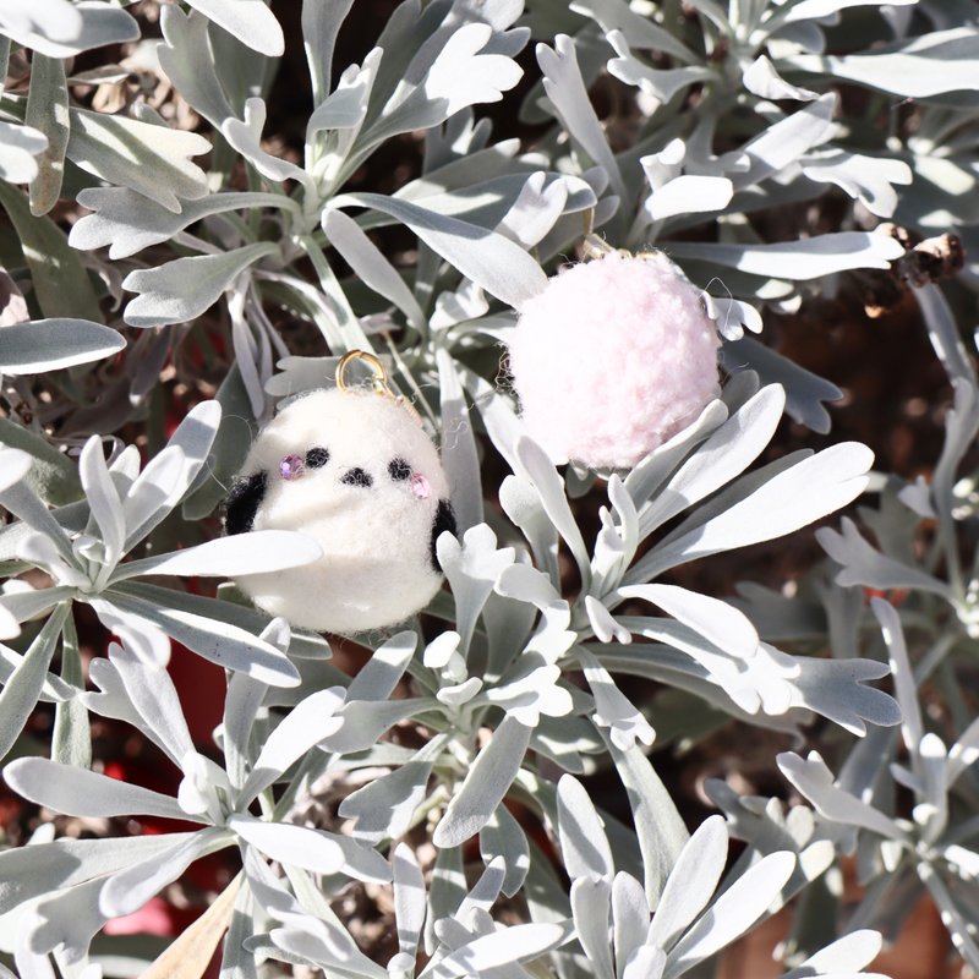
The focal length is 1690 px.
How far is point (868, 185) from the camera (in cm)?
25.4
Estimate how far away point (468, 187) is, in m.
0.250
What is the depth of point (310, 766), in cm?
24.5
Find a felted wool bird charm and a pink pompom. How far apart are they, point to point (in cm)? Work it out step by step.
Felted wool bird charm: at (345, 506), depth ≈ 22.8 cm
Pink pompom: at (612, 360), depth ≈ 22.7 cm
Difference in the image plane ≈ 4.1 cm
Depth difference = 22.8 - 22.7 = 0.1 cm
Total distance = sqrt(difference in the image plane^2 + depth difference^2) = sqrt(4.1^2 + 0.1^2) = 4.1 cm
